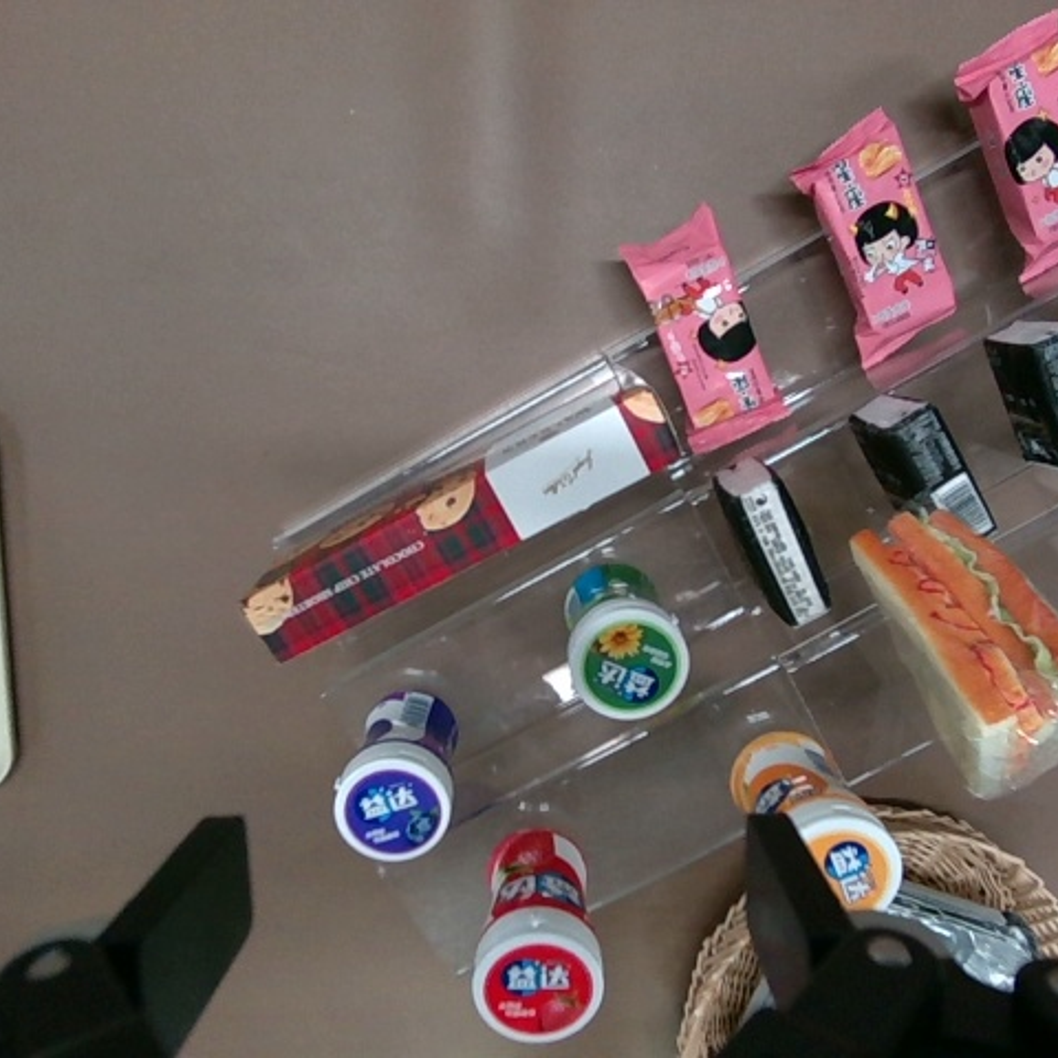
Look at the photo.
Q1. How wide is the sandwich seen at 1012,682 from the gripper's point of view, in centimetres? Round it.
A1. 6 cm or so.

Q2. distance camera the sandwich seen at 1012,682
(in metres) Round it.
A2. Roughly 0.31 m from the viewpoint.

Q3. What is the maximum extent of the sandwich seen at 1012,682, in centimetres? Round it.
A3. About 12 cm, I think.

